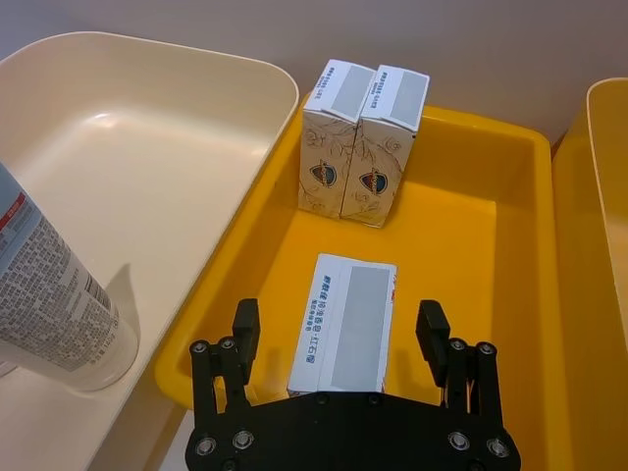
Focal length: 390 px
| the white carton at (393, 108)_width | 3.3 cm |
